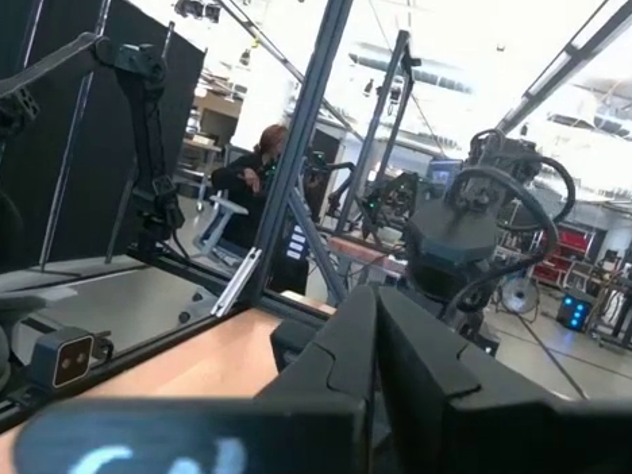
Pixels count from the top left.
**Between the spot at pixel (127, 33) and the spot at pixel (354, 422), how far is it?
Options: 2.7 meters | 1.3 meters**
2.7 meters

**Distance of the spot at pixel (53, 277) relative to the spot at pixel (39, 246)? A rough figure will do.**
0.2 meters

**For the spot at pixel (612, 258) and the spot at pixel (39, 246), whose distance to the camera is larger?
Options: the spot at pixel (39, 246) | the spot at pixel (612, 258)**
the spot at pixel (612, 258)

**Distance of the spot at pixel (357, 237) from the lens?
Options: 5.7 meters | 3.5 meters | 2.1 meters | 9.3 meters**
2.1 meters

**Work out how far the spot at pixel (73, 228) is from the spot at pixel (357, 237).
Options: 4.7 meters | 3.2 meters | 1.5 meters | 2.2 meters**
1.5 meters

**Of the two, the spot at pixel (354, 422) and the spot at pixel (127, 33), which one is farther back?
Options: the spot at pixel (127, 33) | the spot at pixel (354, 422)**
the spot at pixel (127, 33)

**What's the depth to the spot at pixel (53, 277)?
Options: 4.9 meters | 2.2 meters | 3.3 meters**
2.2 meters

